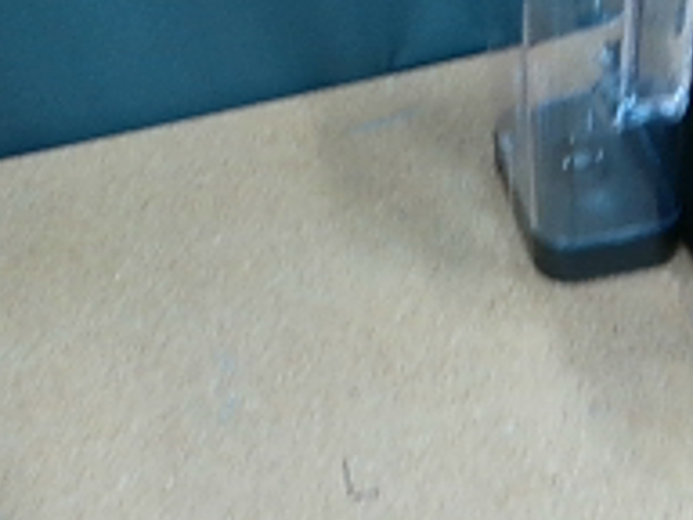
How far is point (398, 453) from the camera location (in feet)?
1.72

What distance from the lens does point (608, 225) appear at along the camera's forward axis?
0.56m

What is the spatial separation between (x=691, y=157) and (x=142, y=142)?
0.35 meters

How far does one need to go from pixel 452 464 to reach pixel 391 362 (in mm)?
67

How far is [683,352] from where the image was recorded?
541 millimetres

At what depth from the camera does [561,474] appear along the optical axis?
505 millimetres

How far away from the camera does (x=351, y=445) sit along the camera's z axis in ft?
1.74

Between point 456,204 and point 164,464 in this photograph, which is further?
point 456,204

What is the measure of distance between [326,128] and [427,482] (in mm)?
264

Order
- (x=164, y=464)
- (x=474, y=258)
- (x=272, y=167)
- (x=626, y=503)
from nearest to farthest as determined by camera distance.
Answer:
1. (x=626, y=503)
2. (x=164, y=464)
3. (x=474, y=258)
4. (x=272, y=167)

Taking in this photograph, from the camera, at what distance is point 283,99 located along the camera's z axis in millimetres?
722

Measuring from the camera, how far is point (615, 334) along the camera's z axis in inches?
21.82

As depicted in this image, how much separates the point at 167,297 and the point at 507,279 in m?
0.19

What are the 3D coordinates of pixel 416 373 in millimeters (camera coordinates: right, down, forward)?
(35, 57, 554)

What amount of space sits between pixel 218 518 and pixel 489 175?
0.26 m

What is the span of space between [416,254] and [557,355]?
0.10 meters

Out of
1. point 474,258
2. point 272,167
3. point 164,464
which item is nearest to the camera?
point 164,464

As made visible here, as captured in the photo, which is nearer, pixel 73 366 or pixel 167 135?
pixel 73 366

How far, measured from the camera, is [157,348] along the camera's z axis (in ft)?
1.93

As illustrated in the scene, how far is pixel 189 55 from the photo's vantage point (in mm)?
702

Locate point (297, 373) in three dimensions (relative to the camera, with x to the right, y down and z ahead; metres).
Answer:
(-0.025, 0.058, 0.564)

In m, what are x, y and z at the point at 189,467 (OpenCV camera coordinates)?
(-0.076, 0.100, 0.535)

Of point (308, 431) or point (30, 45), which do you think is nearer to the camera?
point (308, 431)
